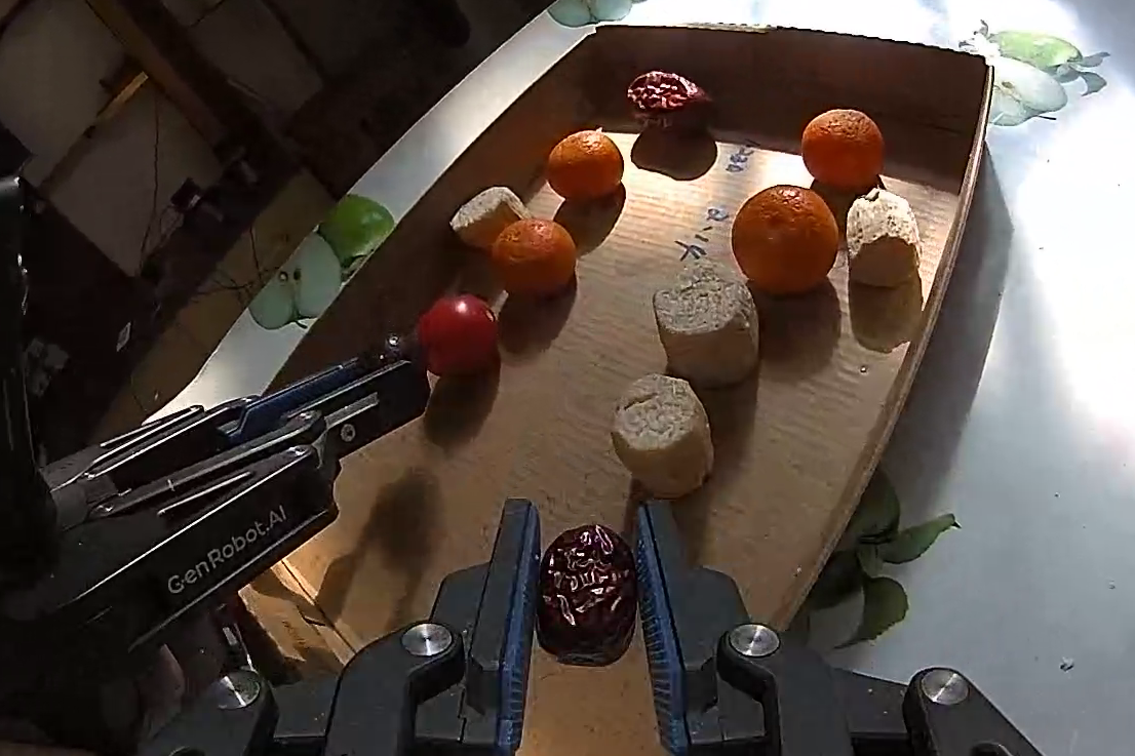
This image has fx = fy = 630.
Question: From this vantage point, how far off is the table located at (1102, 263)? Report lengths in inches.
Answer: 6.3 inches.

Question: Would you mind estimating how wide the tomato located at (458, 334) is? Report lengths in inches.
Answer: 1.2 inches.

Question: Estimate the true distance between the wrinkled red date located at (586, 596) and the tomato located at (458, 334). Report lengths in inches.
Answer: 5.5 inches.

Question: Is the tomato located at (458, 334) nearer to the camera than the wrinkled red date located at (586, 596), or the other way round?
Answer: The wrinkled red date.

